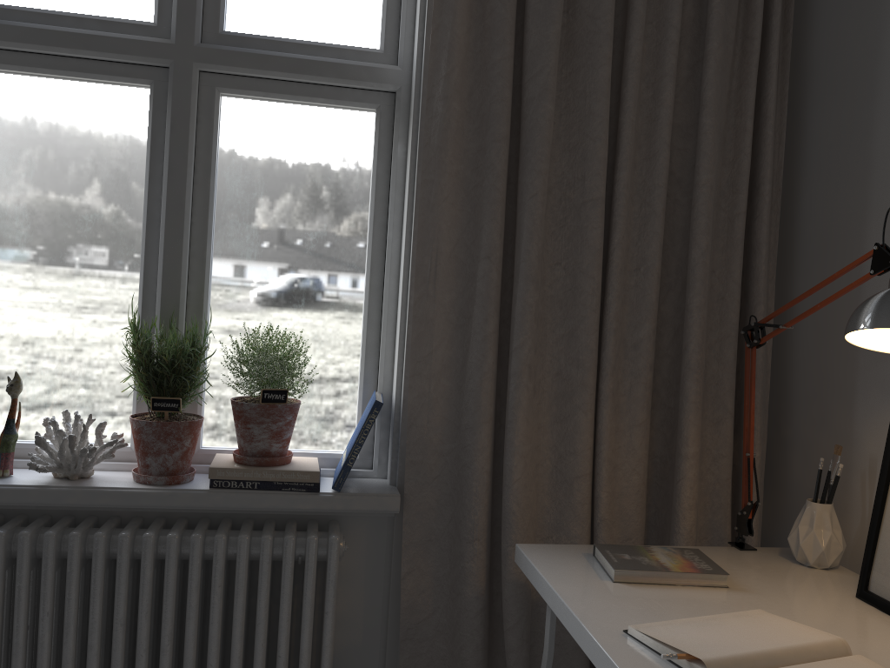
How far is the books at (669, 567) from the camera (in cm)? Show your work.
Endpoints: (600, 564), (724, 569)
Real span ≈ 23.1 cm
Span in the image = sqrt((724 - 600)^2 + (569 - 564)^2) = 124 px
Focal length ≈ 770 px
Distance = focal length * real span / span in the image = 770 * 23.1 / 124 = 143.4 cm
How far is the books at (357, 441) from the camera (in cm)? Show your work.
Endpoints: (380, 393), (333, 489)
Real span ≈ 24.6 cm
Span in the image = sqrt((380 - 333)^2 + (489 - 393)^2) = 107 px
Distance = focal length * real span / span in the image = 770 * 24.6 / 107 = 177.0 cm
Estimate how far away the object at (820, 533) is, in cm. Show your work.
Endpoints: (811, 500), (811, 567)
Real span ≈ 13.4 cm
Span in the image = 567 - 500 = 67 px
Distance = focal length * real span / span in the image = 770 * 13.4 / 67 = 154.0 cm
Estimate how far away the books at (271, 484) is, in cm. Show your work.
Endpoints: (209, 483), (319, 487)
Real span ≈ 24.9 cm
Span in the image = sqrt((319 - 209)^2 + (487 - 483)^2) = 110 px
Distance = focal length * real span / span in the image = 770 * 24.9 / 110 = 174.3 cm
